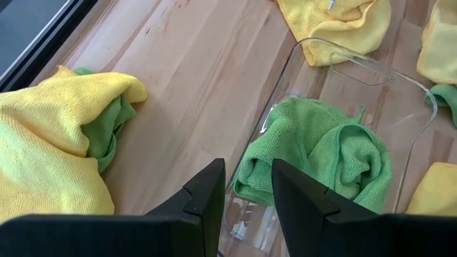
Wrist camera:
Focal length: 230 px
Q: How long is a straight line from the fingertips to the green cloth at [102, 130]? Reply in plain English.
A: The Euclidean distance from the gripper fingertips to the green cloth at [102, 130] is 23.0 centimetres.
Q: How long is a straight line from the fingertips to the yellow microfiber towel at [437, 61]? Reply in plain English.
A: The Euclidean distance from the gripper fingertips to the yellow microfiber towel at [437, 61] is 40.8 centimetres.
